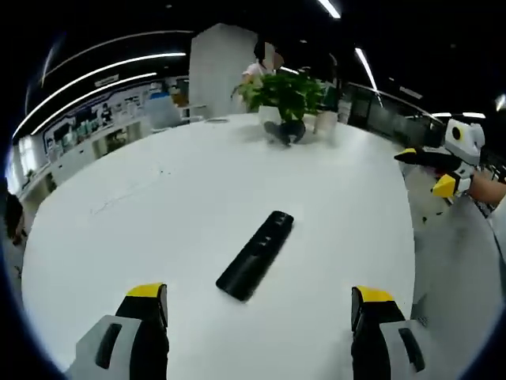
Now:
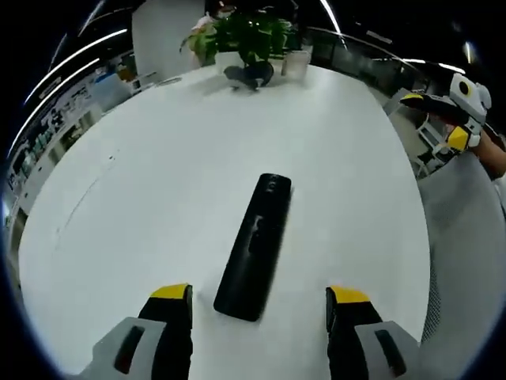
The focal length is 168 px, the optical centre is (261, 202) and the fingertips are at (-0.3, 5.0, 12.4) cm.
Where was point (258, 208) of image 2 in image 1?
[266, 232]
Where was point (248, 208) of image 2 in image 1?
[257, 232]
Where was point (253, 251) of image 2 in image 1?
[259, 255]
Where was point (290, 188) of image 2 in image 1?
[292, 224]
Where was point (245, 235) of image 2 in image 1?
[251, 247]
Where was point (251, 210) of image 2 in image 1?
[259, 233]
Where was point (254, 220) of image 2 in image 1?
[262, 239]
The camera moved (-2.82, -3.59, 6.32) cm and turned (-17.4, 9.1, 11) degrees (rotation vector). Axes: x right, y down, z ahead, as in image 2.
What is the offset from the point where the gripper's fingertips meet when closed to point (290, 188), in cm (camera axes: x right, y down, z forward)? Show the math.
Match in image 1: (292, 224)
Lens distortion: small
With the camera's turn undone = (292, 224) rotated by (17.4, -9.1, -11) degrees = (264, 169)
Disparity in x = 264 - 290 = -26 px
Pixels from centre = 264 - 261 = 3 px
Depth = (focal length · move right - pixels from centre · move ahead) / disparity = (168 · (-2.82) - 3 · 6.32) / (-26) = (-473.76 - 18.96) / (-26) = -492.72 / (-26) = 19.0 cm
Right of the camera = (x - centre x) · depth / focal length = (290 - 261) · 19.0 / 168 = 3.3 cm
Down from the camera = (y - centre y) · depth / focal length = (188 - 202) · 19.0 / 168 = -1.6 cm
Offset = (right, down, depth) - fingertips = (3.3, -1.6, 19.0) - (-0.3, 5.0, 12.4) = (3.6, -6.6, 6.6) cm
Between the fingers? no
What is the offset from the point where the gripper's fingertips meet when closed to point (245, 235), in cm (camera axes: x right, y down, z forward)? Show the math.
Match in image 1: (251, 247)
Lens distortion: small
With the camera's turn undone = (251, 247) rotated by (17.4, -9.1, -11) degrees = (228, 199)
Disparity in y = 199 - 235 = -36 px
Pixels from centre = 199 - 202 = -3 px
Depth = (focal length · move down - pixels from centre · move ahead) / disparity = (168 · (-3.59) - (-3) · 6.32) / (-36) = (-603.12 - (-18.96)) / (-36) = -584.16 / (-36) = 16.2 cm
Right of the camera = (x - centre x) · depth / focal length = (245 - 261) · 16.2 / 168 = -1.5 cm
Down from the camera = (y - centre y) · depth / focal length = (235 - 202) · 16.2 / 168 = 3.2 cm
Offset = (right, down, depth) - fingertips = (-1.5, 3.2, 16.2) - (-0.3, 5.0, 12.4) = (-1.2, -1.8, 3.8) cm
Between the fingers? no
